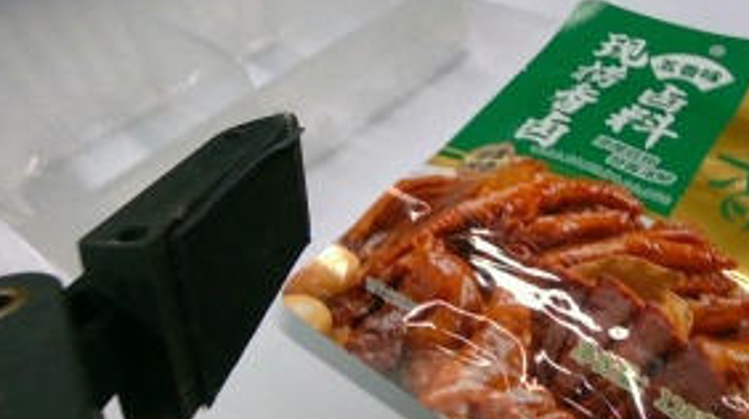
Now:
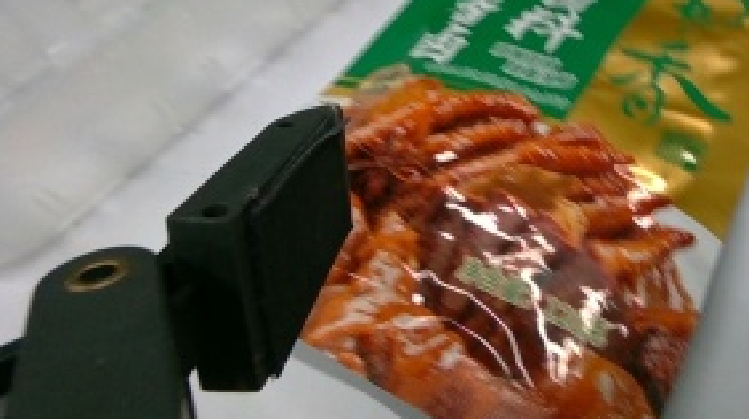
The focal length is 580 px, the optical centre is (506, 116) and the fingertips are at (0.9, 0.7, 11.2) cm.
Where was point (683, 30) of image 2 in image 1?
out of view
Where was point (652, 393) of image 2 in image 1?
out of view
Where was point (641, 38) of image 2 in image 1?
[735, 146]
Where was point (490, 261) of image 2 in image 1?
[602, 344]
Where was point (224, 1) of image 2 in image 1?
[347, 65]
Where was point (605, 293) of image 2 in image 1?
[715, 390]
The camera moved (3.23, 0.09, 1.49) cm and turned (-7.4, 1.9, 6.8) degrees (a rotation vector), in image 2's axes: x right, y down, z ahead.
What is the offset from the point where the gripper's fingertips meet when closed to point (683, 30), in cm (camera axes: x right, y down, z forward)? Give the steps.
In image 1: out of view, so can't triangulate
Estimated depth ≈ 21.7 cm
Right of the camera = (x − centre x) × depth ÷ focal length = (683 − 506) × 21.7 ÷ 580 = 6.6 cm
Down from the camera = (y − centre y) × depth ÷ focal length = (30 − 116) × 21.7 ÷ 580 = -3.2 cm
From the fingertips = (right, down, depth) − fingertips = (6.6, -3.2, 21.7) − (0.9, 0.7, 11.2) = (5.7, -3.9, 10.5) cm
Would closing now pinch that exact spot? no
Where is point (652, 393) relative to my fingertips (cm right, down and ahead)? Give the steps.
In image 1: out of view, so can't triangulate
Estimated depth ≈ 13.2 cm
Right of the camera = (x − centre x) × depth ÷ focal length = (652 − 506) × 13.2 ÷ 580 = 3.3 cm
Down from the camera = (y − centre y) × depth ÷ focal length = (393 − 116) × 13.2 ÷ 580 = 6.3 cm
From the fingertips = (right, down, depth) − fingertips = (3.3, 6.3, 13.2) − (0.9, 0.7, 11.2) = (2.4, 5.6, 2.0) cm
Would closing now pinch that exact spot? no
